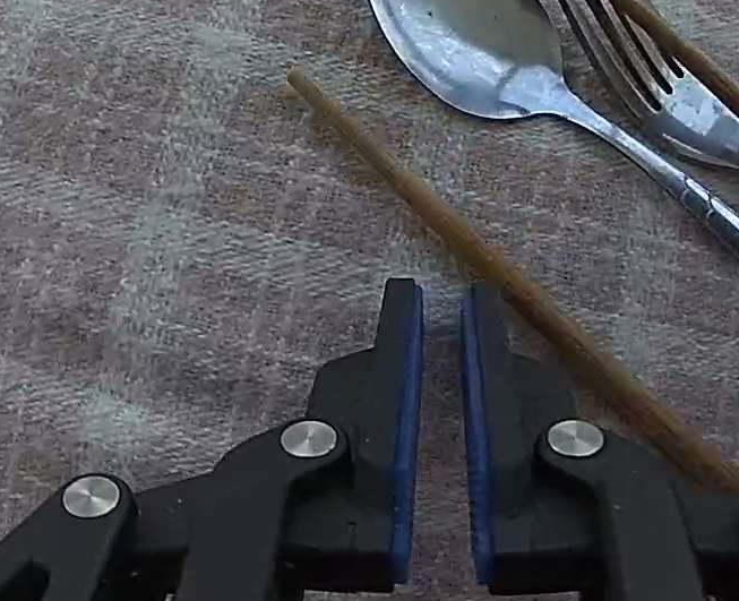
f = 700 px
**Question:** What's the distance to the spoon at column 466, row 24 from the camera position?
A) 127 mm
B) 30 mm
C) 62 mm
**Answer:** A

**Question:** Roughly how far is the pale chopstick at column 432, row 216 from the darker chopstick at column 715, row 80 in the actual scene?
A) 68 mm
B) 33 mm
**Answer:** A

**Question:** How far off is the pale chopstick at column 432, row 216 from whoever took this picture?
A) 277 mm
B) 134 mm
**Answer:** B

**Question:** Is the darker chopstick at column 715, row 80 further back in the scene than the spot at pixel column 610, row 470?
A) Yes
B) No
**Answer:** A

